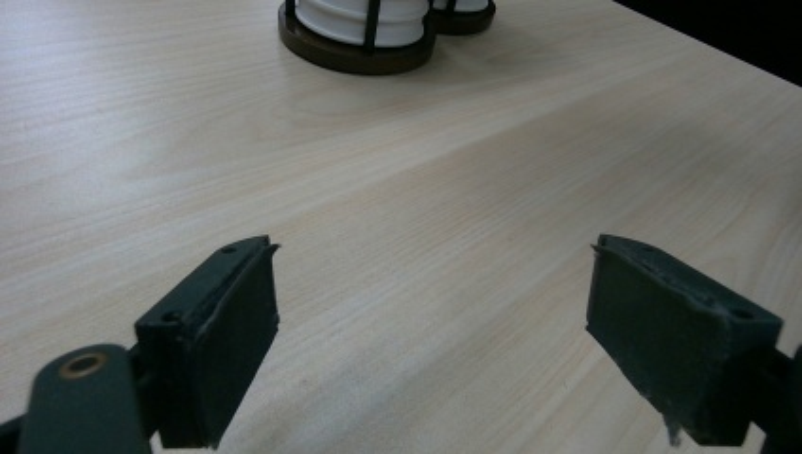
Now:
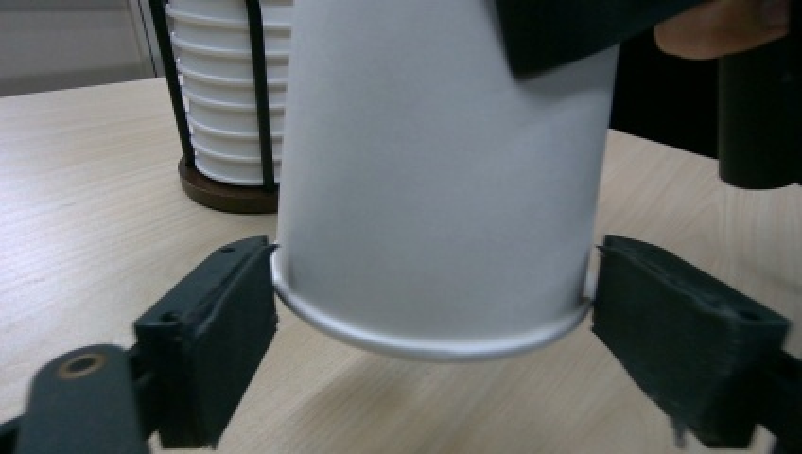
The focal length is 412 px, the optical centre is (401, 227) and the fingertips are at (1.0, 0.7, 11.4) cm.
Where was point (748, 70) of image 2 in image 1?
out of view
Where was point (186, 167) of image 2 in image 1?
[285, 15]
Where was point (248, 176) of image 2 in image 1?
[350, 33]
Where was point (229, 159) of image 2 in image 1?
[333, 11]
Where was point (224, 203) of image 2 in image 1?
[321, 57]
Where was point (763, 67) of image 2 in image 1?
out of view
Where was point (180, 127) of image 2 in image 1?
out of view
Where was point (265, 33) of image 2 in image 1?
out of view
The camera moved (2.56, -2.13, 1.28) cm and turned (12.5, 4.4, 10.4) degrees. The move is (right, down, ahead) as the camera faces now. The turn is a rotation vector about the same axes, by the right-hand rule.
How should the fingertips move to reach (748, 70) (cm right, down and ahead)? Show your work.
Match in image 1: out of view, so can't triangulate
Depth ~ 13.2 cm
Right of the camera = (x - centre x) * depth / focal length = (748 - 401) * 13.2 / 412 = 11.1 cm
Down from the camera = (y - centre y) * depth / focal length = (70 - 227) * 13.2 / 412 = -5.0 cm
From the fingertips = (right, down, depth) - fingertips = (11.1, -5.0, 13.2) - (1.0, 0.7, 11.4) = (10.1, -5.7, 1.8) cm
Is that point where the fingertips would close? no
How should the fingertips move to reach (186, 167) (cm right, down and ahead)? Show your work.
Match in image 1: (285, 15)
Lens distortion: small
With the camera's turn undone = (285, 15) rotated by (-12.5, -4.4, -10.4) degrees = (233, 139)
Parallax in x = 233 - 186 = 47 px
Pixels from centre = 233 - 401 = -168 px
Depth = (focal length * move right - pixels from centre * move ahead) / parallax = (412 * 2.56 - (-168) * 1.28) / 47 = (1054.72 - (-215.04)) / 47 = 1269.76 / 47 = 27.0 cm
Right of the camera = (x - centre x) * depth / focal length = (186 - 401) * 27.0 / 412 = -14.1 cm
Down from the camera = (y - centre y) * depth / focal length = (167 - 227) * 27.0 / 412 = -3.9 cm
From the fingertips = (right, down, depth) - fingertips = (-14.1, -3.9, 27.0) - (1.0, 0.7, 11.4) = (-15.1, -4.6, 15.6) cm
Is that point where the fingertips would close? no
